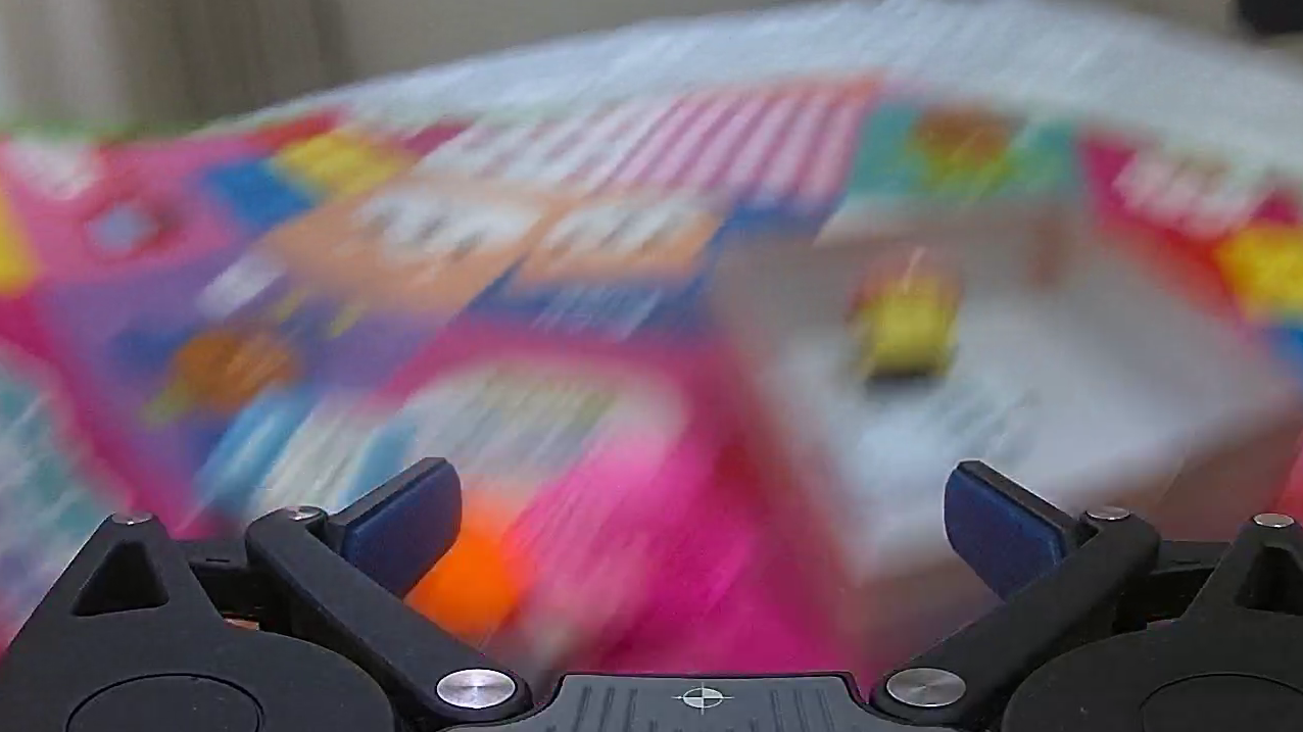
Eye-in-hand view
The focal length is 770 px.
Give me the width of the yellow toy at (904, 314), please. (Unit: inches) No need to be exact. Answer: About 2 in.
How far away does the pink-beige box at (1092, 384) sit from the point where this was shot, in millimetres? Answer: About 341 mm.
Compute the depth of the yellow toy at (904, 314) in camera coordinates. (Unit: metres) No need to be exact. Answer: About 0.35 m.
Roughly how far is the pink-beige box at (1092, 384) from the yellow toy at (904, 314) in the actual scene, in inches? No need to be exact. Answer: About 4 in.
